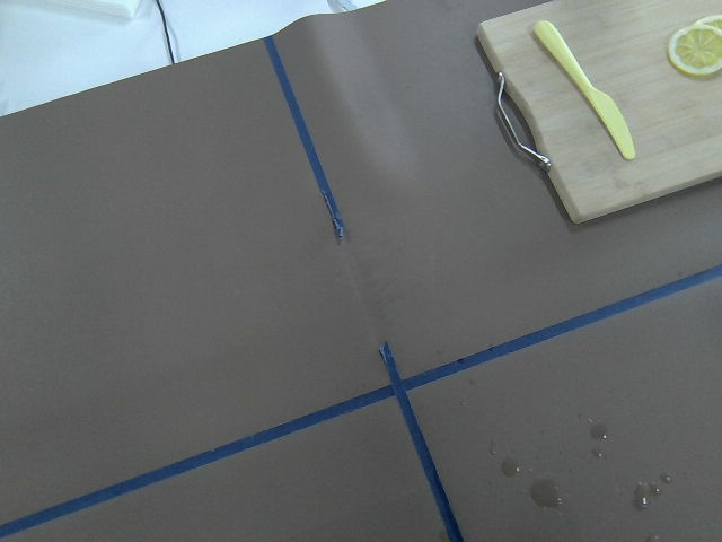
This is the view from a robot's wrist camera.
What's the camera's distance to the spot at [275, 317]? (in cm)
48.2
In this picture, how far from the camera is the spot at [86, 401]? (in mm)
463
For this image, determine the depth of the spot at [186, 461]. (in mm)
447
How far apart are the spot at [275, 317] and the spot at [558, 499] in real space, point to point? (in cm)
28.6
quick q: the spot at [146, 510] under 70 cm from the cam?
Yes
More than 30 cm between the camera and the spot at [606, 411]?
Yes
